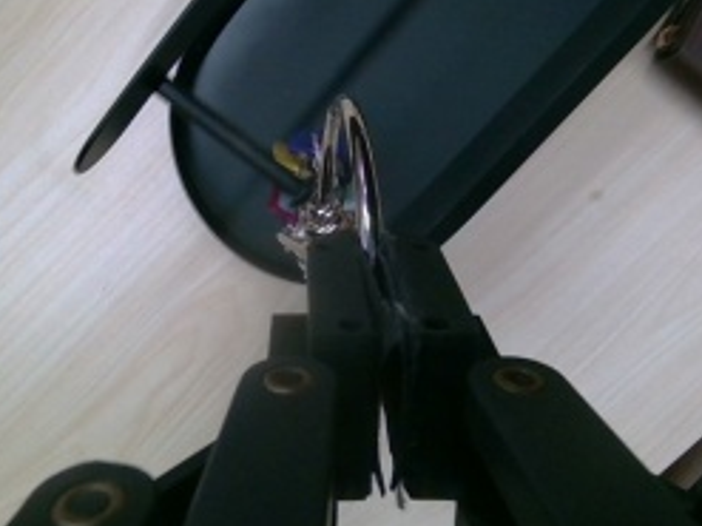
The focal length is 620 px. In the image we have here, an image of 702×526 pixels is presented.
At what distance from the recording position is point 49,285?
310mm

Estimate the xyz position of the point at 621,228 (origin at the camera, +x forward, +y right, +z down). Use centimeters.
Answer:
(33.6, 14.3, -1.8)

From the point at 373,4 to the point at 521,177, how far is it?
0.379 feet

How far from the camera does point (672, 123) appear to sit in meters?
0.326

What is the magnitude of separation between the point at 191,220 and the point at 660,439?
0.291 m

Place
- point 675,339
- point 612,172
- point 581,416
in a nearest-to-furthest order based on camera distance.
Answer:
point 581,416 → point 612,172 → point 675,339

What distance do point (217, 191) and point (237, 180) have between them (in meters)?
0.012

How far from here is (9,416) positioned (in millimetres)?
323

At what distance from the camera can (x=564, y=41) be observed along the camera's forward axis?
310mm

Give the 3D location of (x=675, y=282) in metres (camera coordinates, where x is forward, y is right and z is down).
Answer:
(0.346, 0.175, 0.010)

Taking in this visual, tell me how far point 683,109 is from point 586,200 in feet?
0.219

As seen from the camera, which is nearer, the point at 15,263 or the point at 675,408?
the point at 15,263

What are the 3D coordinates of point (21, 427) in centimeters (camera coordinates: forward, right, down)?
(32.5, -17.9, 9.0)

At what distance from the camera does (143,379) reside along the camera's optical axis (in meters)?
0.327

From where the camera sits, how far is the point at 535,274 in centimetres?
33.7

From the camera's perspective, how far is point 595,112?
32.1 cm

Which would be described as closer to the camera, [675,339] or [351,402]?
[351,402]

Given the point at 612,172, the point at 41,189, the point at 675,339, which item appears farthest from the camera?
the point at 675,339

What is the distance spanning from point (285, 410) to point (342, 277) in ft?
0.120

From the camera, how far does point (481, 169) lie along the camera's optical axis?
320mm

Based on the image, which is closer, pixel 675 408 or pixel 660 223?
pixel 660 223

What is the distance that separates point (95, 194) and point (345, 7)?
0.509ft

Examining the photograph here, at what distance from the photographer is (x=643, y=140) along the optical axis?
1.072 ft
